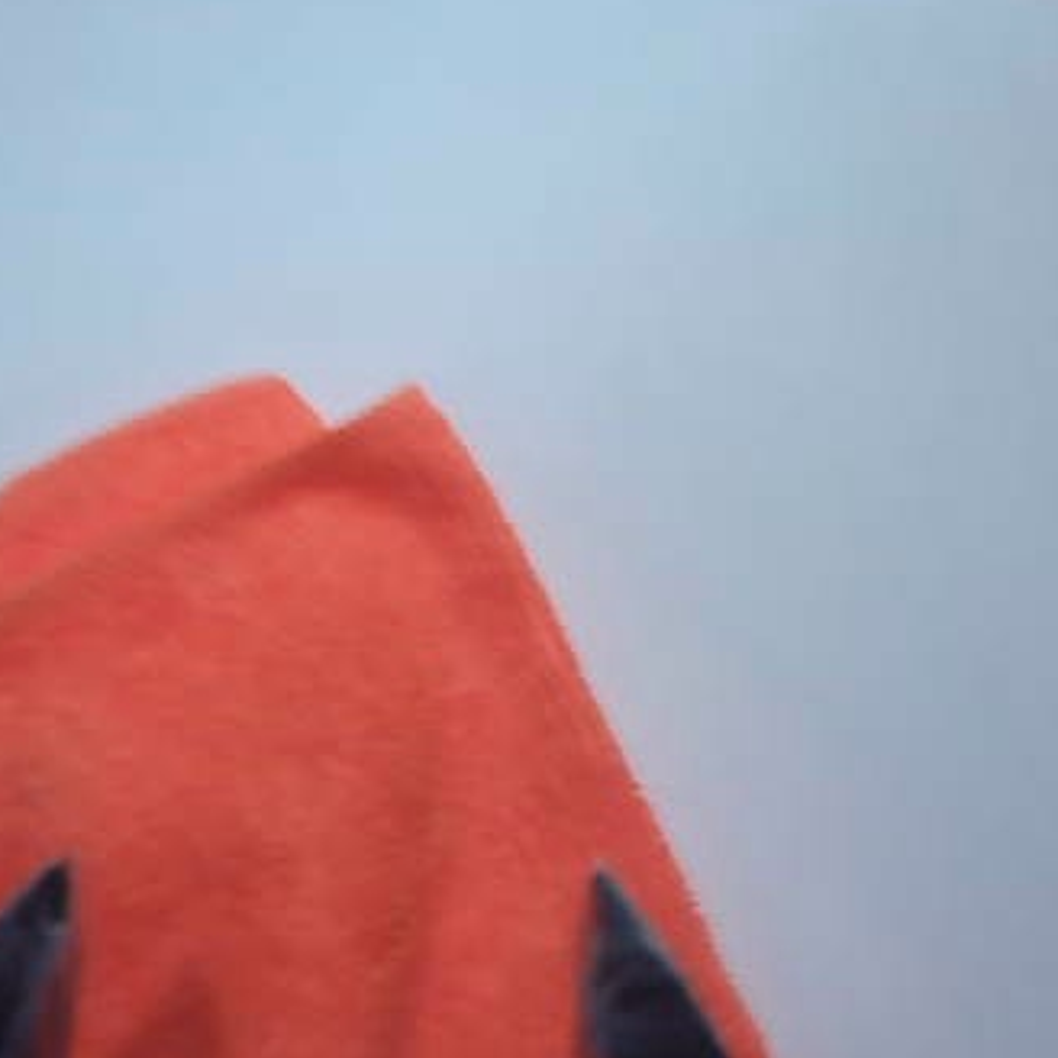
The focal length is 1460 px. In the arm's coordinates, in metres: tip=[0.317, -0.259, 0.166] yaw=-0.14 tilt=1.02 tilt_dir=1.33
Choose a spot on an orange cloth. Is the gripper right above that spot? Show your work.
Orange cloth: at (220, 766)
Going straight down, the gripper lands at: (255, 1046)
Gap right in the image ≈ -0.008 m
Gap up in the image ≈ 0.034 m
Image right, in the arm's axes = (cos(yaw), sin(yaw)) = (cos(-0.14), sin(-0.14)) = (0.990, -0.140)
Image up, in the arm's axes = (-sin(yaw), cos(yaw)) = (0.140, 0.990)
Move = gap right * image right + gap up * image up = -0.008 * (0.990, -0.140) + 0.034 * (0.140, 0.990) = (-0.003, 0.035) m
New position = tip + move = (0.317, -0.259) + (-0.003, 0.035) = (0.314, -0.224) m
Length of the move = sqrt((-0.003)^2 + 0.035^2) = 0.035 m
Lined up (within 0.02 m)? 0.035 >= 0.02, so no
